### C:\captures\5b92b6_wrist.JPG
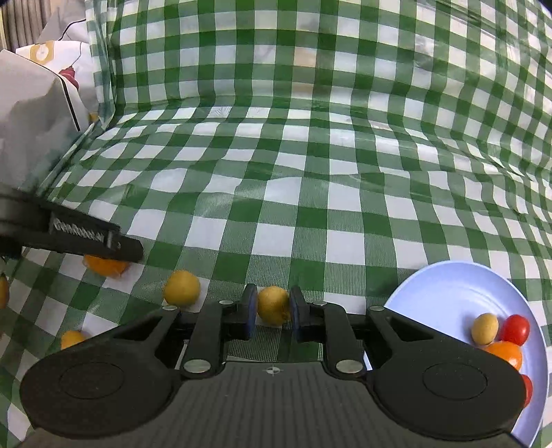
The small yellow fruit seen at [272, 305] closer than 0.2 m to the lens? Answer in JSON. {"value": true}
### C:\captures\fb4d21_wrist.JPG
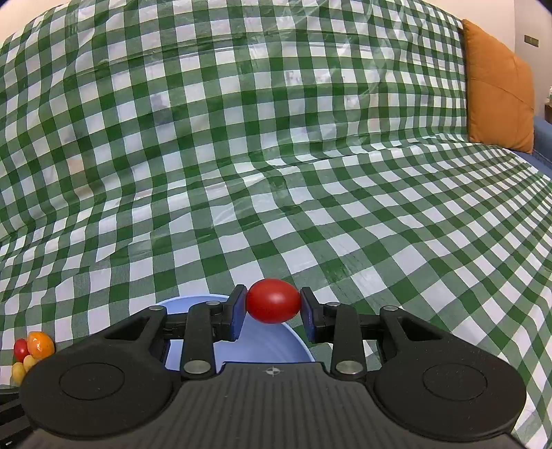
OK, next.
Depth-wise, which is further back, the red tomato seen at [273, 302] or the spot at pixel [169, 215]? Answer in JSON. {"value": "spot at pixel [169, 215]"}
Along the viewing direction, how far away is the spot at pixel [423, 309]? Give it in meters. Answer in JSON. {"value_m": 0.228}
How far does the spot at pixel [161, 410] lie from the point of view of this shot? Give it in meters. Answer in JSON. {"value_m": 0.040}
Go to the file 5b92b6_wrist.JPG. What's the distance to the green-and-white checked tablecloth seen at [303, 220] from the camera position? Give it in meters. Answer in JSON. {"value_m": 0.227}
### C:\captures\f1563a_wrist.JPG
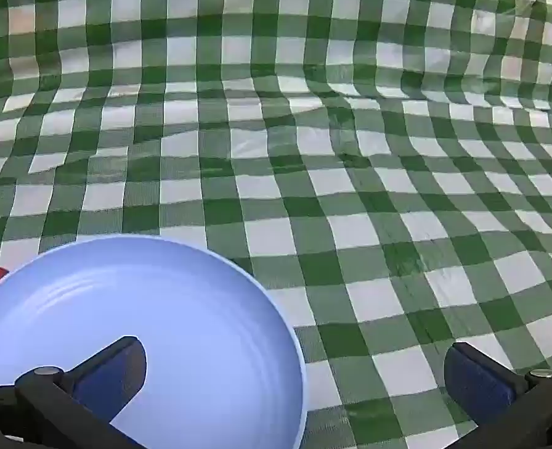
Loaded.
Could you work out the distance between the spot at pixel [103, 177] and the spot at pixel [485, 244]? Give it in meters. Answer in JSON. {"value_m": 0.307}
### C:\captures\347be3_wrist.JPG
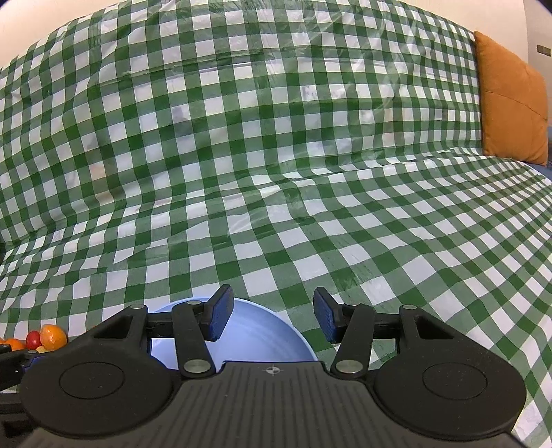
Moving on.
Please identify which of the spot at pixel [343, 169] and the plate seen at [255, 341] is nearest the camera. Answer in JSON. {"value": "plate seen at [255, 341]"}
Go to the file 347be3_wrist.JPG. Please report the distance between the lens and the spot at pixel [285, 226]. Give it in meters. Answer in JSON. {"value_m": 0.359}
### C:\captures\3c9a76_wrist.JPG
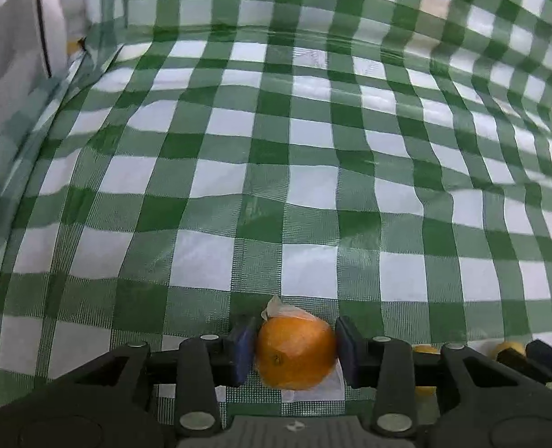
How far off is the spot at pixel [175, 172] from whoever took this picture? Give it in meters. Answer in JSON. {"value_m": 0.207}
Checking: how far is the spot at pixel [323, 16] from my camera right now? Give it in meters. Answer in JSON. {"value_m": 0.294}
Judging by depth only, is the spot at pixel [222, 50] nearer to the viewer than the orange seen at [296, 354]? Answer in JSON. {"value": false}
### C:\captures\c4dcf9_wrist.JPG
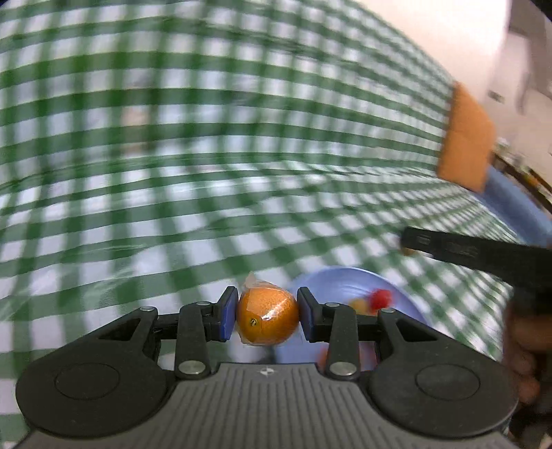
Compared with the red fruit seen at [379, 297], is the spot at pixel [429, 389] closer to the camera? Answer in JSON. {"value": true}
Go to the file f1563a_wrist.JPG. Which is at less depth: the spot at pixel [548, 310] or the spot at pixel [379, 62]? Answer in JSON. {"value": "spot at pixel [548, 310]"}
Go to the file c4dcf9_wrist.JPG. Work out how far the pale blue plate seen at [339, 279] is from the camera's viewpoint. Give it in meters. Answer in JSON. {"value_m": 0.284}
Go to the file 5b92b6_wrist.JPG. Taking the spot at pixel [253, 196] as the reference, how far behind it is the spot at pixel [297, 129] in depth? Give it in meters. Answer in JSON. {"value_m": 0.075}
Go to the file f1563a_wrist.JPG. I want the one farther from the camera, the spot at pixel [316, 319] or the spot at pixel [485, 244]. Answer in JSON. {"value": "spot at pixel [485, 244]"}
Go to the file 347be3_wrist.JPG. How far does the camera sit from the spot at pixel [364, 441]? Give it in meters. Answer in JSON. {"value_m": 0.033}
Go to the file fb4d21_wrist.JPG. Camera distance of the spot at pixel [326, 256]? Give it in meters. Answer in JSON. {"value_m": 0.289}
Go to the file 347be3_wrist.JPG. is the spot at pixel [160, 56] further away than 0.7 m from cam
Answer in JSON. {"value": false}
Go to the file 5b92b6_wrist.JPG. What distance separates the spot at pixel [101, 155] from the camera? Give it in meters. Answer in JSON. {"value_m": 0.289}
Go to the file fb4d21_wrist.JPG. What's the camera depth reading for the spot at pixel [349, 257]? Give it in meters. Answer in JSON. {"value_m": 0.286}
